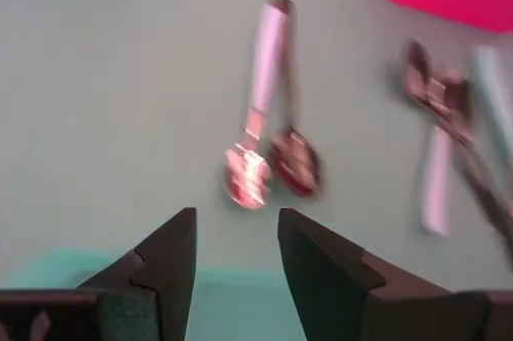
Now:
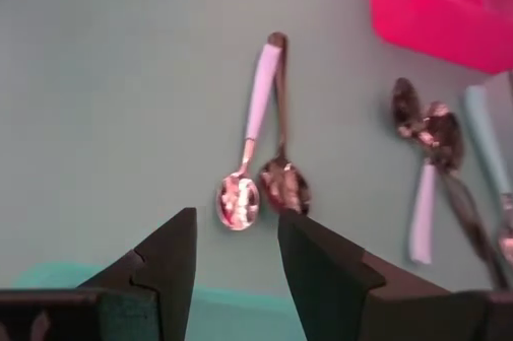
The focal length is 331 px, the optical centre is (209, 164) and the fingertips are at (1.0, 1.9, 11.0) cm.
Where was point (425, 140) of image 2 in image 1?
[436, 107]
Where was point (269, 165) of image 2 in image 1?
[277, 137]
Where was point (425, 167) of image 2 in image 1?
[436, 134]
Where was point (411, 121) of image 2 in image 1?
[422, 87]
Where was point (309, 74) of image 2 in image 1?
[315, 40]
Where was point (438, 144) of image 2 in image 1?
[450, 111]
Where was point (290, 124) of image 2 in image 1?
[297, 93]
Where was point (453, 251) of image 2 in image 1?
[466, 217]
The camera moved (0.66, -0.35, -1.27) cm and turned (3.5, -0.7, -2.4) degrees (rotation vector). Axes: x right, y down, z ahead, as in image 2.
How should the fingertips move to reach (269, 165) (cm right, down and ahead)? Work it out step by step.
In image 1: (277, 137)
Lens distortion: small
Corrected for the turn = (277, 137) rotated by (-3.5, 0.7, 2.4) degrees = (282, 160)
Disparity in x = 282 − 269 = 13 px
Pixels from centre = 282 − 209 = 73 px
Depth = (focal length × move right − pixels from centre × move ahead) ÷ disparity = (331 × 0.66 − 73 × (-1.27)) ÷ 13 = (218.46 − (-92.71)) ÷ 13 = 311.17 ÷ 13 = 23.9 cm
Right of the camera = (x − centre x) × depth ÷ focal length = (269 − 209) × 23.9 ÷ 331 = 4.3 cm
Down from the camera = (y − centre y) × depth ÷ focal length = (165 − 164) × 23.9 ÷ 331 = 0.1 cm
Offset = (right, down, depth) − fingertips = (4.3, 0.1, 23.9) − (1.0, 1.9, 11.0) = (3.3, -1.8, 12.9) cm
Between the fingers? no
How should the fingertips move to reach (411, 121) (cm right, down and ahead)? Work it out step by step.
In image 1: (422, 87)
Lens distortion: small
Corrected for the turn = (422, 87) rotated by (-3.5, 0.7, 2.4) degrees = (428, 116)
Disparity in x = 428 − 411 = 17 px
Pixels from centre = 428 − 209 = 219 px
Depth = (focal length × move right − pixels from centre × move ahead) ÷ disparity = (331 × 0.66 − 219 × (-1.27)) ÷ 17 = (218.46 − (-278.13)) ÷ 17 = 496.59 ÷ 17 = 29.2 cm
Right of the camera ≈ 18.1 cm
Down from the camera ≈ -3.9 cm
Offset = (right, down, depth) − fingertips = (18.1, -3.9, 29.2) − (1.0, 1.9, 11.0) = (17.1, -5.8, 18.2) cm
Between the fingers? no
